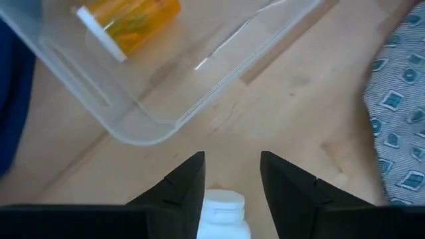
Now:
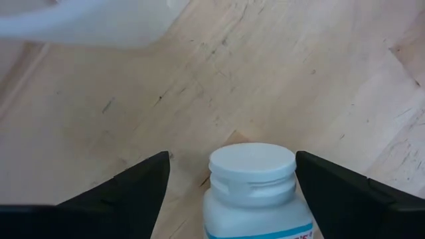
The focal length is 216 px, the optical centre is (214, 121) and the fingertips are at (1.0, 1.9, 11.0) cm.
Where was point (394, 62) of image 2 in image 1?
[322, 154]
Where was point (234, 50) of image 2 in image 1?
[221, 134]
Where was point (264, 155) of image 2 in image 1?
[227, 198]
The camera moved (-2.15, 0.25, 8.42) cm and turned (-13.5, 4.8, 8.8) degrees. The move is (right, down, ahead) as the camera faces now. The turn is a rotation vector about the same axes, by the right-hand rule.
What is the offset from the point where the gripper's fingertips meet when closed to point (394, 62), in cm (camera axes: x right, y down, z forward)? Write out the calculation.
Match in image 1: (322, 154)
Lens distortion: small
With the camera's turn undone = (322, 154) rotated by (13.5, -4.8, -8.8) degrees = (300, 88)
Parallax in x = 300 - 394 = -94 px
Pixels from centre = 300 - 214 = 86 px
Depth = (focal length × move right - pixels from centre × move ahead) / parallax = (216 × (-2.15) - 86 × 8.42) / (-94) = (-464.4 - 724.12) / (-94) = -1188.52 / (-94) = 12.6 cm
Right of the camera ≈ 10.6 cm
Down from the camera ≈ -3.6 cm
From the fingertips = (right, down, depth) - fingertips = (10.6, -3.6, 12.6) - (1.0, 1.9, 11.0) = (9.6, -5.5, 1.6) cm
Between the fingers? no
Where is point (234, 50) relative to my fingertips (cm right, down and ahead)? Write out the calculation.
Match in image 1: (221, 134)
Lens distortion: small
With the camera's turn undone = (221, 134) rotated by (13.5, -4.8, -8.8) degrees = (201, 83)
Parallax in x = 201 - 234 = -33 px
Pixels from centre = 201 - 214 = -13 px
Depth = (focal length × move right - pixels from centre × move ahead) / parallax = (216 × (-2.15) - (-13) × 8.42) / (-33) = (-464.4 - (-109.46)) / (-33) = -354.94 / (-33) = 10.8 cm
Right of the camera = (x - centre x) × depth / focal length = (234 - 214) × 10.8 / 216 = 1.0 cm
Down from the camera = (y - centre y) × depth / focal length = (50 - 121) × 10.8 / 216 = -3.6 cm
From the fingertips = (right, down, depth) - fingertips = (1.0, -3.6, 10.8) - (1.0, 1.9, 11.0) = (0.0, -5.5, -0.2) cm
Between the fingers? no
